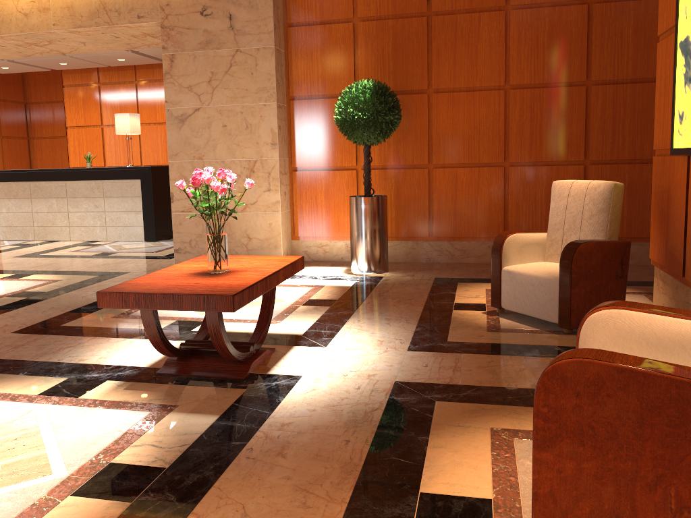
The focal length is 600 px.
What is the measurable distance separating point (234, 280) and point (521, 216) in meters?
4.09

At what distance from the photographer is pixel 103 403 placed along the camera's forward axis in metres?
2.92

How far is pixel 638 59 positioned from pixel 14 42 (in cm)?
726

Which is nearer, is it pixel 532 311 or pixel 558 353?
pixel 558 353

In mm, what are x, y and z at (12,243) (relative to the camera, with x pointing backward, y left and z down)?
(-9425, 5249, 127)

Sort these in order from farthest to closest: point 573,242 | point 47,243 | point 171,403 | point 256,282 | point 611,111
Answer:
point 47,243 → point 611,111 → point 573,242 → point 256,282 → point 171,403

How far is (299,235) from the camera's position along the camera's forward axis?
6.94 m

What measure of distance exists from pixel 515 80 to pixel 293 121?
8.00ft

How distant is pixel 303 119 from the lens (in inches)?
266

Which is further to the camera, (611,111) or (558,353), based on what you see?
(611,111)

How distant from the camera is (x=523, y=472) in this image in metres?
2.17

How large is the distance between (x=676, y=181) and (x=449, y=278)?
2.33m

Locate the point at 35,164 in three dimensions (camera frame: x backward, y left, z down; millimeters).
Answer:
(-13968, 7243, -1640)

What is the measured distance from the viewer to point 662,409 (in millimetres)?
1526

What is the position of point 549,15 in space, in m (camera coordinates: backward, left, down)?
(-6.07, -2.07, -2.23)

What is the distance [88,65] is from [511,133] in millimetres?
7817

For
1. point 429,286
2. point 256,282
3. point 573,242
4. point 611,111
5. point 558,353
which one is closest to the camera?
point 256,282

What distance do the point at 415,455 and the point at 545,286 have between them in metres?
2.00

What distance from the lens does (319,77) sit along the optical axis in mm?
6662

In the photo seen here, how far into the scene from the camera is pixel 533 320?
421 centimetres

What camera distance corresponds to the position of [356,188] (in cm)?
673

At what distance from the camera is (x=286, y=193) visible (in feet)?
22.4

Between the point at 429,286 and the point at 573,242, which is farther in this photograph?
the point at 429,286
